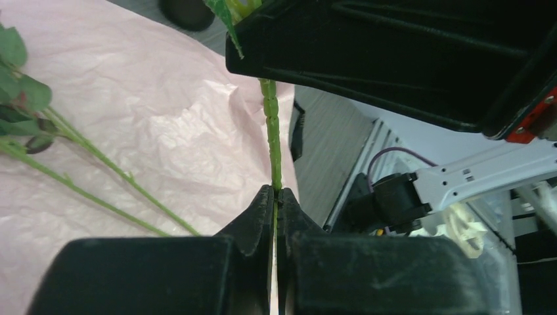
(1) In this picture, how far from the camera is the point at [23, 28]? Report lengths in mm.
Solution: About 349 millimeters
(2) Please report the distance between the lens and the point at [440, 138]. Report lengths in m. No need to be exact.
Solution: About 0.68 meters
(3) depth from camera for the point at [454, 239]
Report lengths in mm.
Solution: About 669 millimeters
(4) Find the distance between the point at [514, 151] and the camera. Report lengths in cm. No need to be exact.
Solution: About 35 centimeters
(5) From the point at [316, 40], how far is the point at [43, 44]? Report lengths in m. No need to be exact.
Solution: About 0.43 meters
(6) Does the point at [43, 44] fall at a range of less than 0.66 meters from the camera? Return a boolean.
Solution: True
